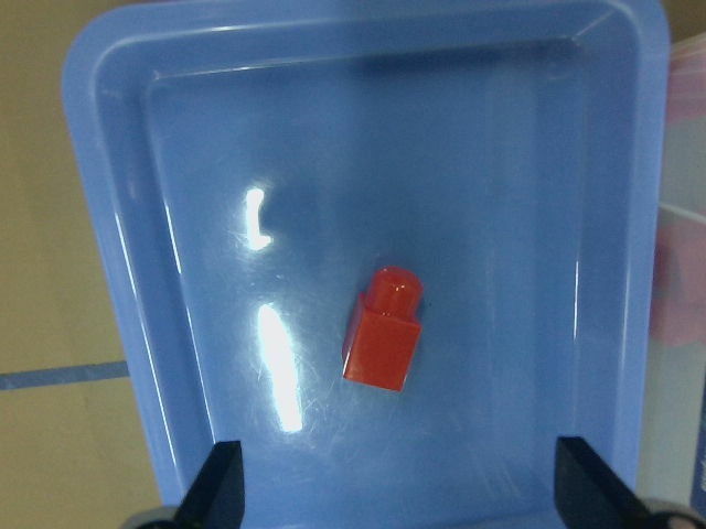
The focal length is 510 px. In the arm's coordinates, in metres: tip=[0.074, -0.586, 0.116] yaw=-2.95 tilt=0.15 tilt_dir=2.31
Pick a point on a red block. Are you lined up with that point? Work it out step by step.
Red block: at (383, 327)
Where the gripper would land: (367, 339)
Error right in the picture ≈ 0.008 m
Error up in the picture ≈ 0.006 m
Picture right, in the arm's axes = (cos(yaw), sin(yaw)) = (cos(-2.95), sin(-2.95)) = (-0.982, -0.190)
Picture up, in the arm's axes = (-sin(yaw), cos(yaw)) = (0.190, -0.982)
Move = error right · picture right + error up · picture up = 0.008 · (-0.982, -0.190) + 0.006 · (0.190, -0.982) = (-0.007, -0.007) m
Goal = tip + move = (0.074, -0.586) + (-0.007, -0.007) = (0.067, -0.593) m
Distance to move = √((-0.007)² + (-0.007)²) = 0.010 m
Lined up (within 0.02 m)? 0.010 < 0.02, so yes
